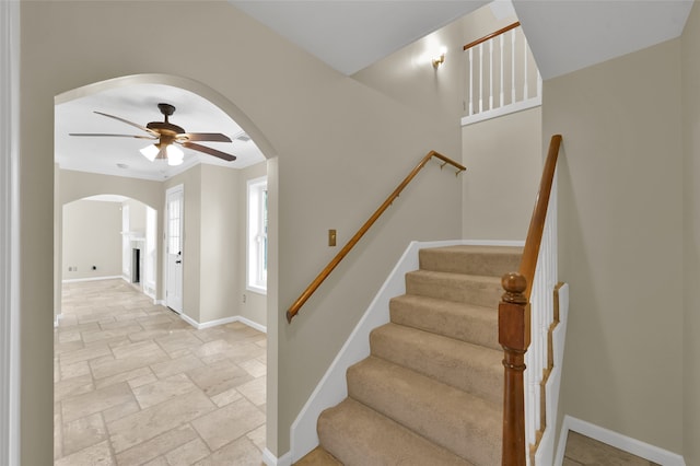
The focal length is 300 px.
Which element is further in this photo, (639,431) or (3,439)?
(639,431)

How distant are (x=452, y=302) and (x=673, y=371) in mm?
1285

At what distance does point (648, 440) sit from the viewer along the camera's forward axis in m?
1.85

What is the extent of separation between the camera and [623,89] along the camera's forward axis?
1915 mm

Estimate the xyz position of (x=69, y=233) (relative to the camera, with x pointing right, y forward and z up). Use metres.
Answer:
(-8.36, 8.91, -0.02)

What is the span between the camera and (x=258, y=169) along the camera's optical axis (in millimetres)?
4570

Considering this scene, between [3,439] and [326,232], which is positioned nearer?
[3,439]

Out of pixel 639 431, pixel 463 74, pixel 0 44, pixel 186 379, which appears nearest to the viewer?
pixel 0 44

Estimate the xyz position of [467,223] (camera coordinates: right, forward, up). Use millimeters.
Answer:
(1454, 3701, 115)

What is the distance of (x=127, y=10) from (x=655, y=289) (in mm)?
3128

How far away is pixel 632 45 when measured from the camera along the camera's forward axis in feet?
6.00

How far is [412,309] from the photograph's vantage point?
2383mm

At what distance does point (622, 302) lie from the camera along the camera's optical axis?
193 cm

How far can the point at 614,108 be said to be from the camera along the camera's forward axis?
1949 mm

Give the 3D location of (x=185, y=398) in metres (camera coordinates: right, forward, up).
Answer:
(-1.46, 2.65, -1.47)

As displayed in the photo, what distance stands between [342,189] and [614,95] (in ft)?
6.18

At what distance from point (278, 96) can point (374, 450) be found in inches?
83.6

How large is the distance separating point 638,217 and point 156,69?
9.17ft

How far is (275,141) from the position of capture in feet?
5.93

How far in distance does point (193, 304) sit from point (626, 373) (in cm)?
513

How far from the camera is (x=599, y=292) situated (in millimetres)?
2010

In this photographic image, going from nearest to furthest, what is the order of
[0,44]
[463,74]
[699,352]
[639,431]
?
1. [0,44]
2. [699,352]
3. [639,431]
4. [463,74]

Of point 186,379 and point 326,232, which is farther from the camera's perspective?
point 186,379
